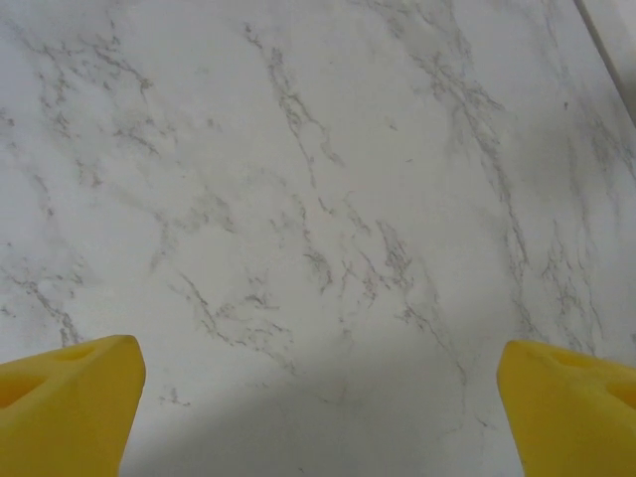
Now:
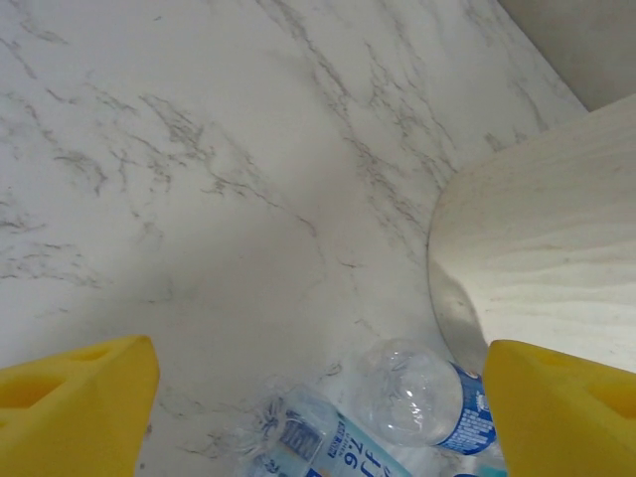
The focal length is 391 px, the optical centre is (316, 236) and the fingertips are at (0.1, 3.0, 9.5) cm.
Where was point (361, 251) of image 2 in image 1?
[496, 413]
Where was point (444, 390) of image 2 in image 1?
out of view
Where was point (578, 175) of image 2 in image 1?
out of view
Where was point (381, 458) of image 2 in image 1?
out of view
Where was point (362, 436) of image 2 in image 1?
out of view
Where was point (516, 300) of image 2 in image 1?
out of view
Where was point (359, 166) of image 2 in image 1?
[517, 330]
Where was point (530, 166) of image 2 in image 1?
out of view
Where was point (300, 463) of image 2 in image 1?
out of view
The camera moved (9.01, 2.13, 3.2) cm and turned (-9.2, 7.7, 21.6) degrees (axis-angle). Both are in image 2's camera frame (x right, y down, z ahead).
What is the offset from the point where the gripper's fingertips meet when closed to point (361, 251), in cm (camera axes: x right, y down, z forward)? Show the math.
Match in image 1: (496, 413)
Lens distortion: small
Corrected for the turn = (496, 413) rotated by (9.2, -7.7, -21.6) degrees = (466, 275)
Parallax in x = 466 - 361 = 105 px
Pixels from centre = 466 - 316 = 150 px
Depth = (focal length · move right - pixels from centre · move ahead) / parallax = (391 · 9.01 - 150 · 3.2) / 105 = (3522.91 - 480) / 105 = 3042.91 / 105 = 29.0 cm
Right of the camera = (x - centre x) · depth / focal length = (361 - 316) · 29.0 / 391 = 3.3 cm
Down from the camera = (y - centre y) · depth / focal length = (251 - 236) · 29.0 / 391 = 1.1 cm
From the fingertips = (right, down, depth) - fingertips = (3.3, 1.1, 29.0) - (0.1, 3.0, 9.5) = (3.2, -1.9, 19.5) cm
Would closing now pinch that exact spot? no
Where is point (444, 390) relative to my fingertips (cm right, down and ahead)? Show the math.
Match in image 1: out of view, so can't triangulate
Depth by eye ≈ 23.1 cm
Right of the camera = (x - centre x) · depth / focal length = (444 - 316) · 23.1 / 391 = 7.6 cm
Down from the camera = (y - centre y) · depth / focal length = (390 - 236) · 23.1 / 391 = 9.1 cm
From the fingertips = (right, down, depth) - fingertips = (7.6, 9.1, 23.1) - (0.1, 3.0, 9.5) = (7.5, 6.1, 13.6) cm
Would closing now pinch that exact spot? no
